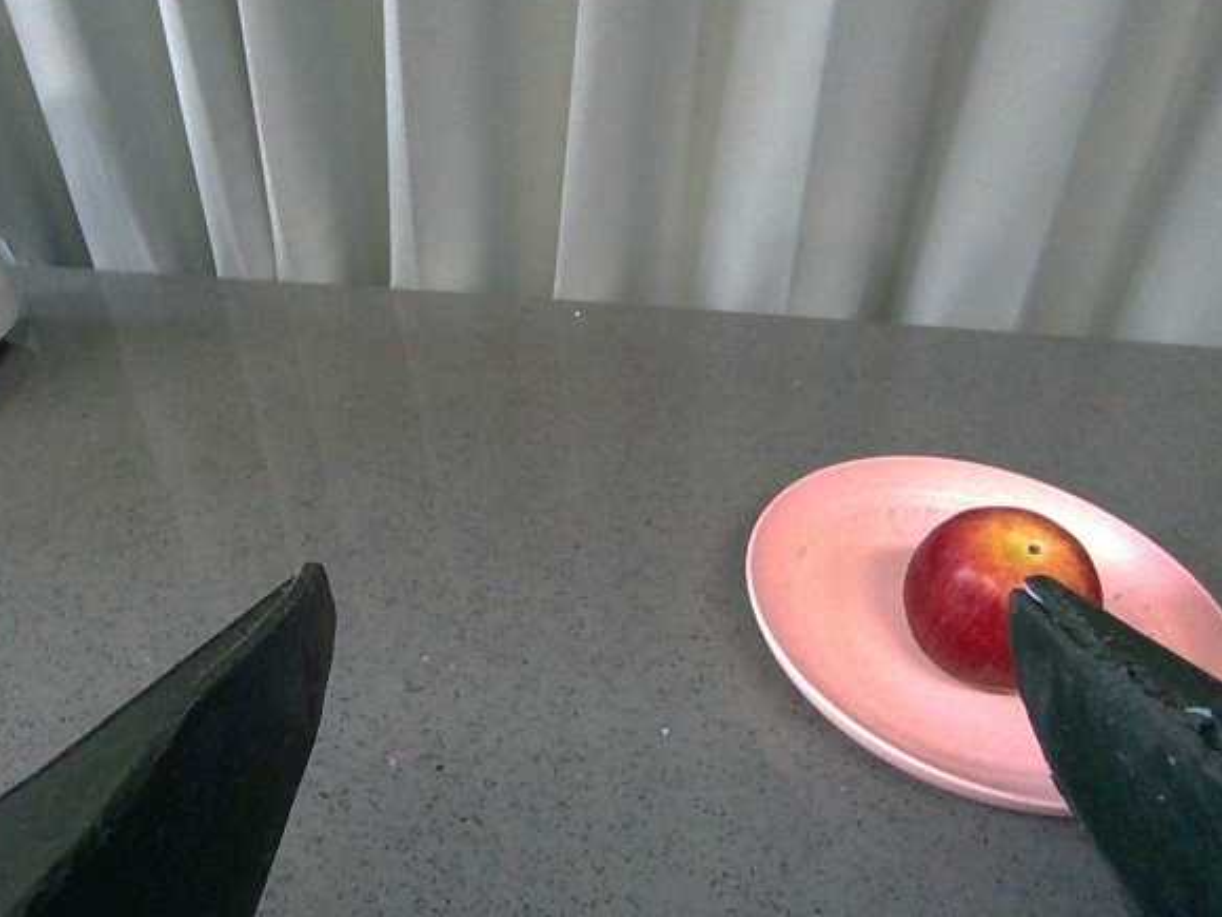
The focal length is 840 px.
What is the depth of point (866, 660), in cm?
39.7
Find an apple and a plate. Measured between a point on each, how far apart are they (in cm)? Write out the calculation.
Apple: pixel (989, 584), depth ≈ 35.6 cm
Plate: pixel (841, 603), depth ≈ 42.8 cm
Offset in the image plane ≈ 4.7 cm
Depth offset = 42.8 - 35.6 = 7.2 cm
Straight-line distance = sqrt(offset in the image plane^2 + depth offset^2) = sqrt(4.7^2 + 7.2^2) = 8.6 cm
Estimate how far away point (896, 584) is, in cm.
44.0
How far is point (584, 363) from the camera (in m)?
0.66
